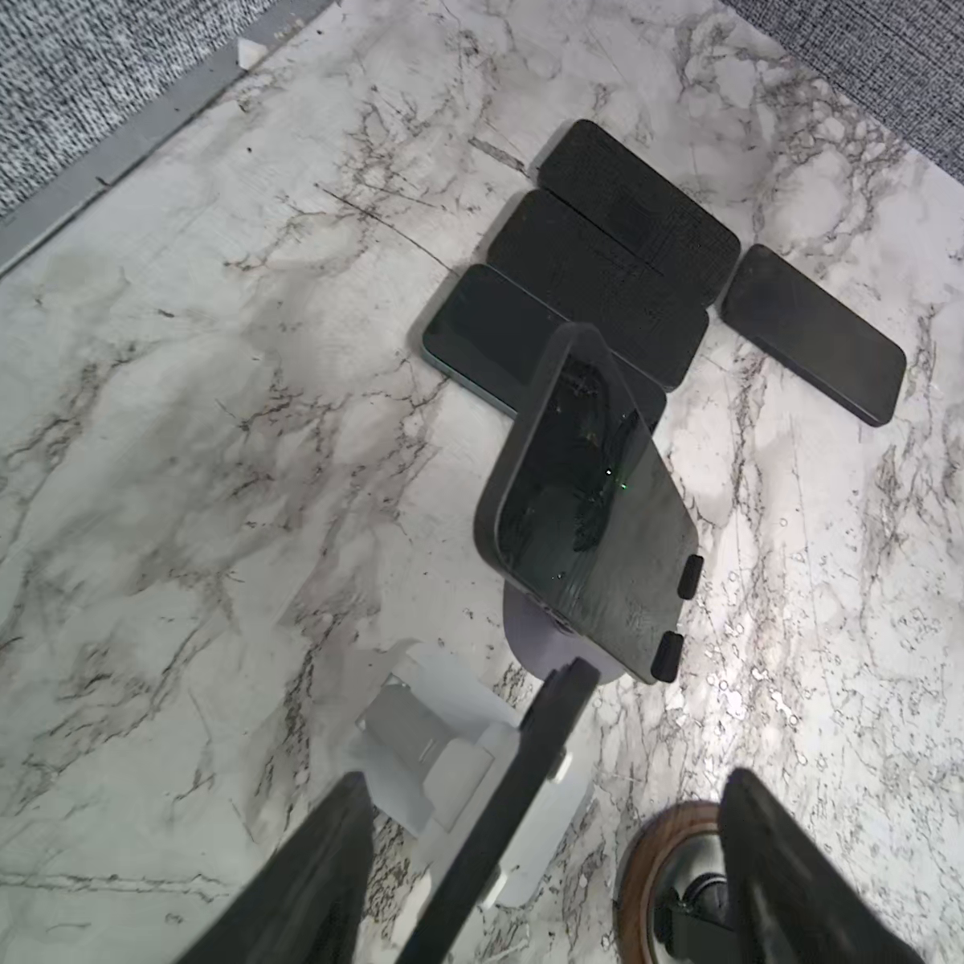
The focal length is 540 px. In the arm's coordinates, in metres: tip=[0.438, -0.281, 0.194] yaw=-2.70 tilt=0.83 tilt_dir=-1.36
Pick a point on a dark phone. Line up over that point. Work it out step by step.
Dark phone: pixel (494, 818)
Spot straight below the gripper: (519, 792)
Error right in the image ≈ -0.005 m
Error up in the image ≈ -0.003 m
Image right, in the arm's axes = (cos(yaw), sin(yaw)) = (cos(-2.70), sin(-2.70)) = (-0.904, -0.427)
Image up, in the arm's axes = (-sin(yaw), cos(yaw)) = (0.427, -0.904)
Move = error right × image right + error up × image up = -0.005 × (-0.904, -0.427) + (-0.003) × (0.427, -0.904) = (0.003, 0.005) m
Target = tip + move = (0.438, -0.281) + (0.003, 0.005) = (0.441, -0.276) m
Distance to move = √(0.003² + 0.005²) = 0.006 m
Lined up already (within 0.02 m)? 0.006 < 0.02, so yes
